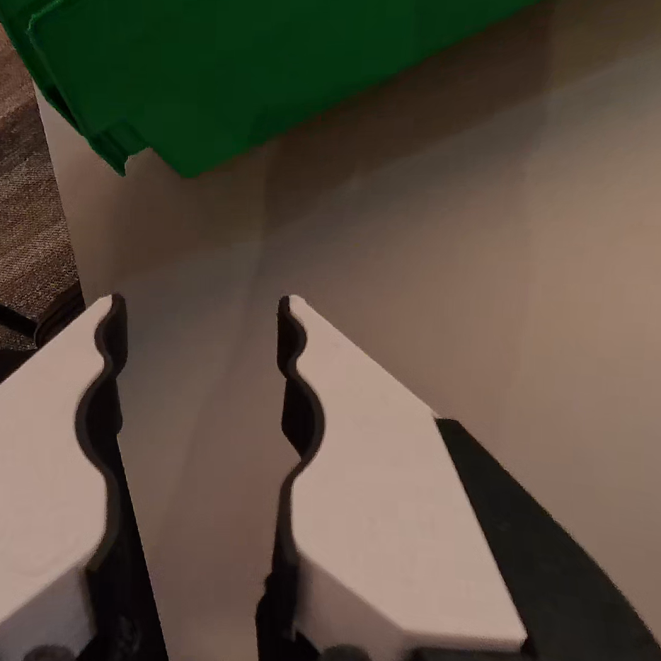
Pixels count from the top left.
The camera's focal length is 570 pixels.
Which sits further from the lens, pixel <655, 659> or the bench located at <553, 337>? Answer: the bench located at <553, 337>
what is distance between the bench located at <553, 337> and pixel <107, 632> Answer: 213 mm
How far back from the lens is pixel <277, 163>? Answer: 278 mm
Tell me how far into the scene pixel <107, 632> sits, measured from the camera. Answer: 225 mm
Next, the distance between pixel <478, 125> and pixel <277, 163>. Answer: 87 mm
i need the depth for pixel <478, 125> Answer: 260 mm
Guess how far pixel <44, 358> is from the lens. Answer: 96 mm
